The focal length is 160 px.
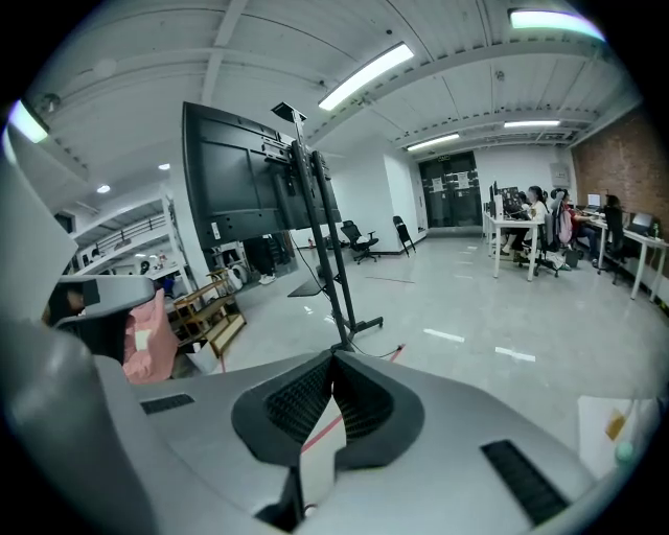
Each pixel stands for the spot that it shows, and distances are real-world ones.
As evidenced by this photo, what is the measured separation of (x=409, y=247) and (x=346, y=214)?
187.4cm

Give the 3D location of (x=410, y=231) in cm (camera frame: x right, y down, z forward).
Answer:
(202.0, -112.8, 392.7)

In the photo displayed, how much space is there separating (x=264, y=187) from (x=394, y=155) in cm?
409.1

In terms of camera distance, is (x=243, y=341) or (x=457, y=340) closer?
(x=457, y=340)

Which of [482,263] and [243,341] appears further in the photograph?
[482,263]

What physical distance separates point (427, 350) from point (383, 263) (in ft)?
7.742

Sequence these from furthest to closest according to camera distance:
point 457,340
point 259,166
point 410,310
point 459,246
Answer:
point 459,246 → point 410,310 → point 457,340 → point 259,166

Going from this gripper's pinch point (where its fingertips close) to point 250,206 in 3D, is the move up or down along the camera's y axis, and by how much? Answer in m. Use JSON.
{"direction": "up", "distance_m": 0.348}

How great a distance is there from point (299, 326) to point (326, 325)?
12.51 inches

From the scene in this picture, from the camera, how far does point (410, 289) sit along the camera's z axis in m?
1.936

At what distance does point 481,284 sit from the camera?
5.166ft

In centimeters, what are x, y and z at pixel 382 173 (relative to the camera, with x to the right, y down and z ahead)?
(105.8, -223.6, 312.7)

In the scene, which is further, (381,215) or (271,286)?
(381,215)

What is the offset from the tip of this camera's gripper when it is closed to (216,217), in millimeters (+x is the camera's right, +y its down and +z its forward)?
(-421, -255, 372)

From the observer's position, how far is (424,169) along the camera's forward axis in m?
4.305

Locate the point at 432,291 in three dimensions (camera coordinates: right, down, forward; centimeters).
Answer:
(121.2, 21.9, 178.3)

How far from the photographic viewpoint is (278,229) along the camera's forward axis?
2.375 feet

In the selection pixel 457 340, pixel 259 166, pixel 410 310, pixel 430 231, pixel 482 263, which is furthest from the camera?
pixel 430 231

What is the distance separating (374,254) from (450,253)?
1806 mm

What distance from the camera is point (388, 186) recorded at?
315.2 cm

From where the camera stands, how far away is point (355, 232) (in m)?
3.892

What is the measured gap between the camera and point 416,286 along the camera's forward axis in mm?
1977

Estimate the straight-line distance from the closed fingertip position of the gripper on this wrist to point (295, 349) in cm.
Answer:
144.5

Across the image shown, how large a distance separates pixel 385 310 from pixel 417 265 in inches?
60.41

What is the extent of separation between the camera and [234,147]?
52.6cm

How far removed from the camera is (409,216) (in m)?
3.847

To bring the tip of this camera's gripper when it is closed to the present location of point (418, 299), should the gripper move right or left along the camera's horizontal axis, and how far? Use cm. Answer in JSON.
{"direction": "right", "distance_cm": 97.4}
